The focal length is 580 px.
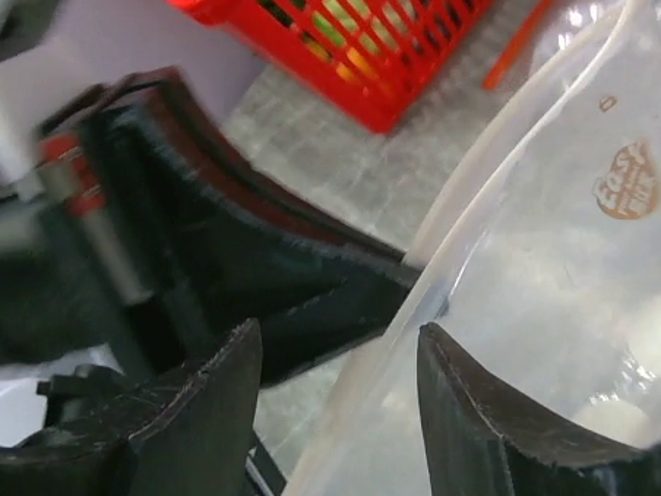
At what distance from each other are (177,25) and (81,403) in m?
0.42

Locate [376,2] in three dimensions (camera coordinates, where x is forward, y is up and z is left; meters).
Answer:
(0.444, 0.189, -0.036)

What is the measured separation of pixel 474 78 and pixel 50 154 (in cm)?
44.4

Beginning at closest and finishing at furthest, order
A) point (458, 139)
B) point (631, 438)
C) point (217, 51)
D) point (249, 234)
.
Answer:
point (249, 234)
point (631, 438)
point (458, 139)
point (217, 51)

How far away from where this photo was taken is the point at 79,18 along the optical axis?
602 millimetres

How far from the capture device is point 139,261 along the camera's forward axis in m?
0.16

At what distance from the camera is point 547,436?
75 mm

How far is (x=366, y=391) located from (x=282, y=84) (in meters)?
0.53

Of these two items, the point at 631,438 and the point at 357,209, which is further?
the point at 357,209

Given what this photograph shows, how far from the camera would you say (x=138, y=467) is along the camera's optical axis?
70mm

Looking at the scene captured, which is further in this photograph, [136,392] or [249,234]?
[249,234]

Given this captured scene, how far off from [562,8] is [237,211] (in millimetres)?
439

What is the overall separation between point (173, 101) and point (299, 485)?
16.2 centimetres

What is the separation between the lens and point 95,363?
0.49 m

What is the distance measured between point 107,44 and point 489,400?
0.65 metres

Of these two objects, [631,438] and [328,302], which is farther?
[631,438]

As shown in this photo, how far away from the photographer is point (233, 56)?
2.323 feet

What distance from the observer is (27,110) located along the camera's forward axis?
0.15 metres

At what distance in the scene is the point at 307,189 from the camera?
0.59 m

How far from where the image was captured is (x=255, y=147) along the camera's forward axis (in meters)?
0.67

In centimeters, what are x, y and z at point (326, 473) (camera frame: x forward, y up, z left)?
(23.3, -9.2, 0.1)

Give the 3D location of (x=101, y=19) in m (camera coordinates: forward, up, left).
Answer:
(0.614, 0.238, 0.239)

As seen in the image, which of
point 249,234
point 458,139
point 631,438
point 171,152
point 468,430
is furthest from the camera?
point 458,139
